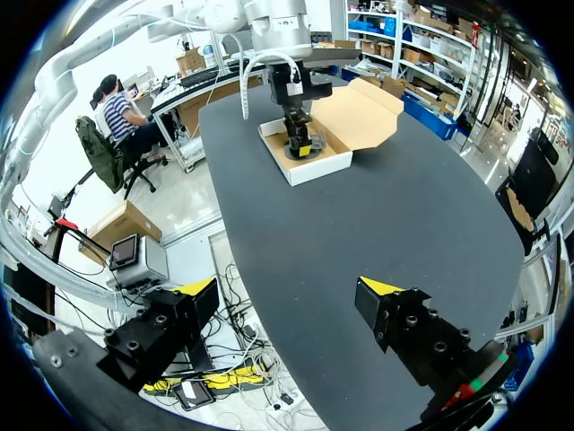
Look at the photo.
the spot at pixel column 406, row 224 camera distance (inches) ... 11.7
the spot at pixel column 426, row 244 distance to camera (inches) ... 10.7
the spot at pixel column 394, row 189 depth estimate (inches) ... 13.4
